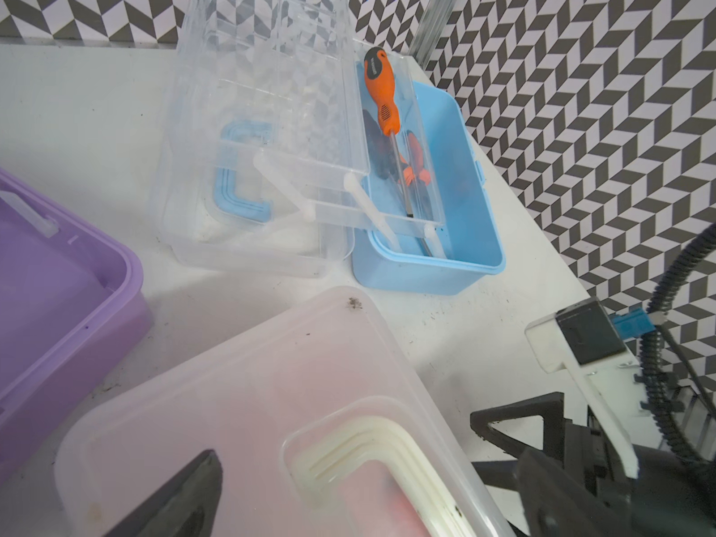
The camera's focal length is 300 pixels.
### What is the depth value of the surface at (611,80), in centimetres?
I'd estimate 47.6 centimetres.

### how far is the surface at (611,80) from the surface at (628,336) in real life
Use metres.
That's roughly 0.486 metres.

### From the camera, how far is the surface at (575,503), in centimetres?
Depth: 6.5 centimetres.

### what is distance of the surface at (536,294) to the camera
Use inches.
18.2 inches or so.

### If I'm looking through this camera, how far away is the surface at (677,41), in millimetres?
It's roughly 421 millimetres from the lens.

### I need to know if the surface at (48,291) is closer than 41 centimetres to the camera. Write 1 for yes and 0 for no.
1

